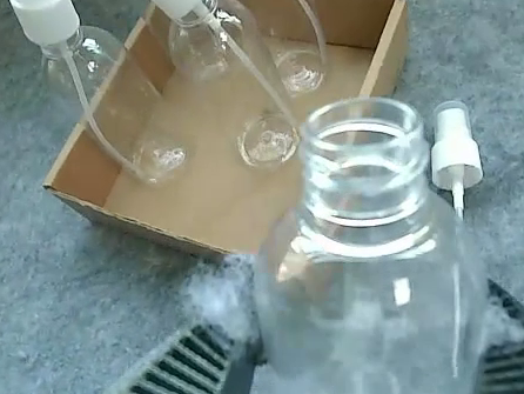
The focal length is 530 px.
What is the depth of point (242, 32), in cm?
22.8
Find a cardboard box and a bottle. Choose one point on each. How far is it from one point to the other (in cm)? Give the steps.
Cardboard box: pixel (220, 207), depth ≈ 29.1 cm
Bottle: pixel (81, 54), depth ≈ 23.5 cm
Offset in the image plane ≈ 8.6 cm
Depth offset = 29.1 - 23.5 = 5.6 cm
Distance = √(offset in the image plane² + depth offset²) = √(8.6² + 5.6²) = 10.3 cm
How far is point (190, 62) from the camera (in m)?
0.23
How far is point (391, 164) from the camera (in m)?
0.10
